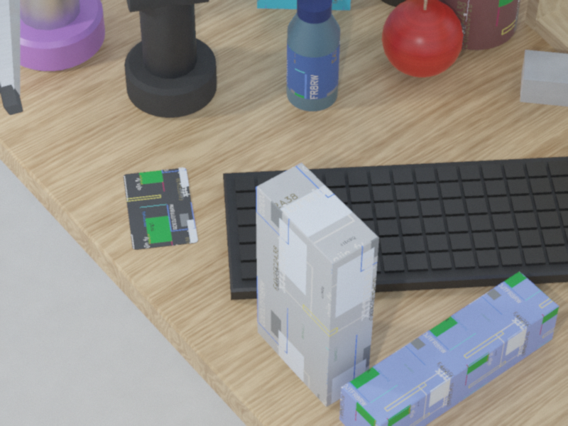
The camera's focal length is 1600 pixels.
The keyboard at <432, 221> appears at a camera distance of 1.31m.
Along the camera's viewing axis, the card at <160, 209> is 1.34m out.
The real-world distance between the box at <452, 358> and the keyboard at <432, 221> is approximately 0.16m.
